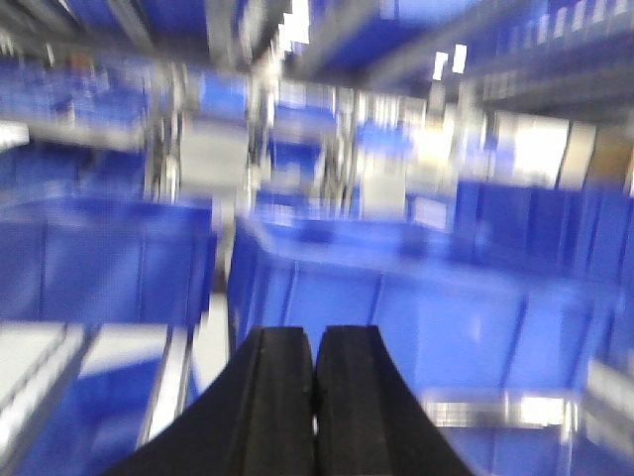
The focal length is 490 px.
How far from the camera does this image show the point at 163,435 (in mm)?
73

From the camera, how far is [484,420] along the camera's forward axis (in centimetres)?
61.3

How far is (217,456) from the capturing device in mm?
69

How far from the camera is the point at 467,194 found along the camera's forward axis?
1.18 m

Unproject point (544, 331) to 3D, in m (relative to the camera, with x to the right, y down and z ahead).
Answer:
(0.286, 0.138, 0.590)

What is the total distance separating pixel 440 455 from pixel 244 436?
29 mm

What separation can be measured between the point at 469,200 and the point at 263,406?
1151 mm

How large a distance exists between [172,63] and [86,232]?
20.44 inches

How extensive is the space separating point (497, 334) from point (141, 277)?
473mm

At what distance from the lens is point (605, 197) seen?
823 mm

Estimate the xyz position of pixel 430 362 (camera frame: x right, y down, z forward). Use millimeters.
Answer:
(143, 168, 563)

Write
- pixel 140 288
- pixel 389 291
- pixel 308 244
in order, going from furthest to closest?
pixel 308 244 → pixel 140 288 → pixel 389 291

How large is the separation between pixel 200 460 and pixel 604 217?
36.31 inches

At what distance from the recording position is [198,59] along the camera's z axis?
1.10 metres

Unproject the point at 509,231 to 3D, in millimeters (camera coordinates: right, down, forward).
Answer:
(425, 32, 1024)

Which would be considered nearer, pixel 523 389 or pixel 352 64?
pixel 523 389

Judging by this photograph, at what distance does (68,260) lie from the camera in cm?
68.4

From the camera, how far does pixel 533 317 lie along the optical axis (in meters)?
0.58

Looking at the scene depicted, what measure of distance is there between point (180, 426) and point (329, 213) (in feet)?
2.82

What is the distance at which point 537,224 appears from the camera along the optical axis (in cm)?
95.0

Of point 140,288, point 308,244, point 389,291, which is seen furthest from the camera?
point 308,244

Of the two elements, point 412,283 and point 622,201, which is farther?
point 622,201
